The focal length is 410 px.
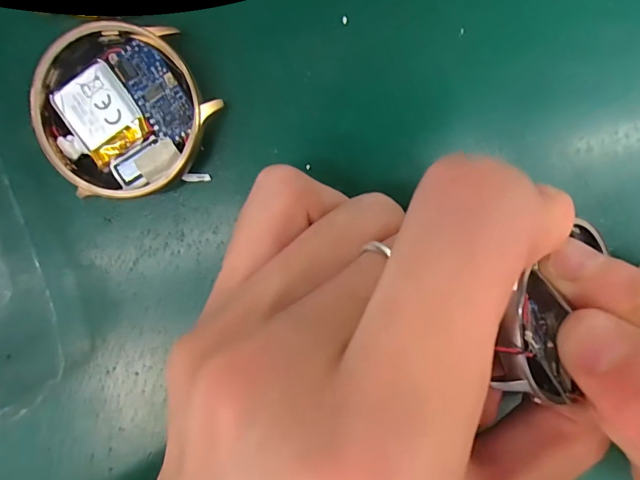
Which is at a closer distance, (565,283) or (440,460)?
(440,460)

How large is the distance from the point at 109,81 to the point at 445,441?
0.374 feet

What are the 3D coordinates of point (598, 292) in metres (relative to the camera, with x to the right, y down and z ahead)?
(0.059, 0.011, 0.087)

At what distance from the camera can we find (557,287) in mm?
93

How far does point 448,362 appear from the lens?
0.186 feet

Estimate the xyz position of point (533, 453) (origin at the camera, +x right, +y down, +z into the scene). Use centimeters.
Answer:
(4.8, 4.8, 9.3)

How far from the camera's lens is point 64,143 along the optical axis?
112 mm

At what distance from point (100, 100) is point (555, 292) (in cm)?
12.3

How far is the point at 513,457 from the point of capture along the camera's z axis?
0.301 ft

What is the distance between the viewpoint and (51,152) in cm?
10.9

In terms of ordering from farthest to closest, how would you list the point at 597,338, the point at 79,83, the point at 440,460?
the point at 79,83 → the point at 597,338 → the point at 440,460

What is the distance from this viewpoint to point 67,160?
11.2 centimetres

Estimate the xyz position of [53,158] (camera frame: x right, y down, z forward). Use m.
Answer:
(-0.071, -0.022, 0.109)

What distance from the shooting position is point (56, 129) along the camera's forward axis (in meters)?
0.112

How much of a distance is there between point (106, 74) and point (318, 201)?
0.067m

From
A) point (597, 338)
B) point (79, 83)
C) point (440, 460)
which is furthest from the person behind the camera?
point (79, 83)

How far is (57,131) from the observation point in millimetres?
112

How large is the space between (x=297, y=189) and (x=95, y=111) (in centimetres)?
6.1

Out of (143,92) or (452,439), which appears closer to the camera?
(452,439)

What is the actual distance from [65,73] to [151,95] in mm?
24

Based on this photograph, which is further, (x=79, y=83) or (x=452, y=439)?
(x=79, y=83)

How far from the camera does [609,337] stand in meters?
0.078
